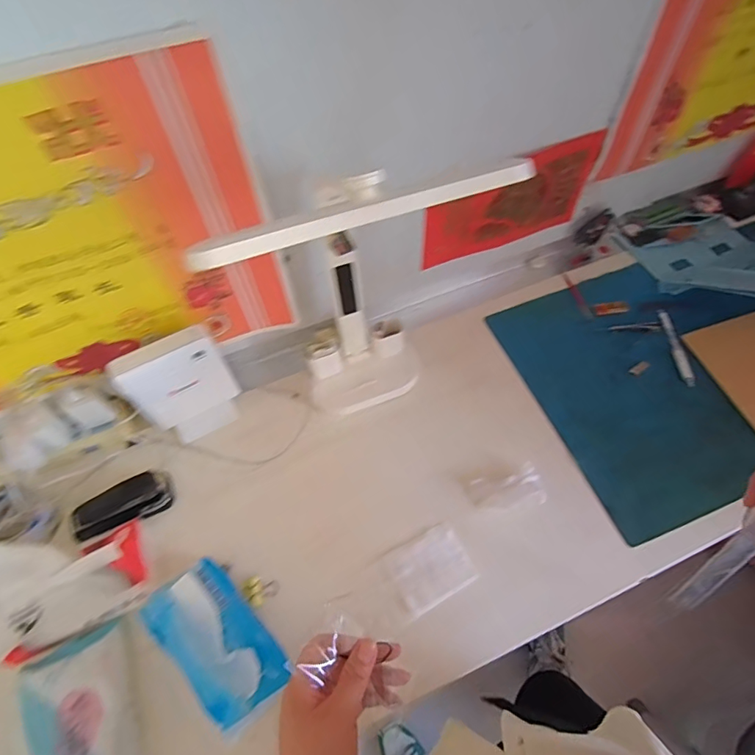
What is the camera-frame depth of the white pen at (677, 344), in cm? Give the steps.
Opposite edges: (661, 309), (692, 386)
Actual size parallel to the image plane ≈ 12.8 cm
Size in pixels = sqrt((692 - 661)^2 + (386 - 309)^2) = 83 px
Focal length ≈ 480 px
Distance from the camera = focal length * actual size / size in pixels = 480 * 12.8 / 83 = 74.0 cm
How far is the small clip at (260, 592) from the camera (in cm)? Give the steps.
Opposite edges: (247, 601), (275, 580)
Actual size parallel to the image plane ≈ 4.2 cm
Size in pixels = sqrt((275 - 247)^2 + (601 - 580)^2) = 35 px
Distance from the camera = focal length * actual size / size in pixels = 480 * 4.2 / 35 = 57.6 cm
